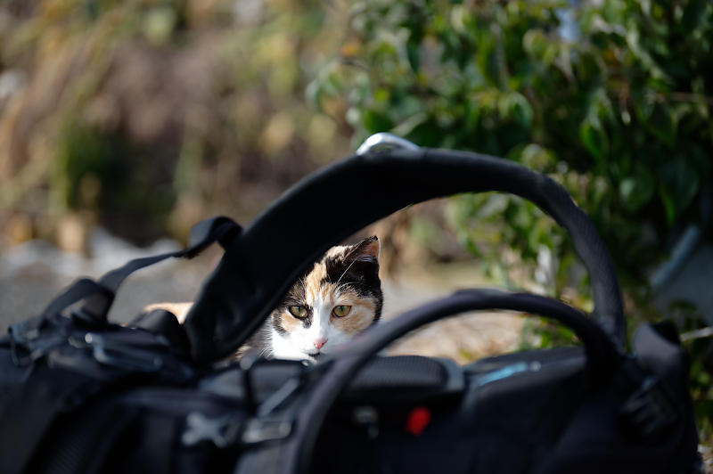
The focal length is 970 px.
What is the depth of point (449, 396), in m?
0.563
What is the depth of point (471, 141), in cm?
107.5
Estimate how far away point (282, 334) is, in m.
0.825
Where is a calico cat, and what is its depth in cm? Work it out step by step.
Position in the image: (319, 306)
Opposite edges: (144, 311), (378, 277)
Apparent span = sqrt((378 - 144)^2 + (311 - 277)^2) = 236 px
Real span: about 20.0 cm
Distance = focal length * real span / apparent span = 970 * 20.0 / 236 = 82.2 cm
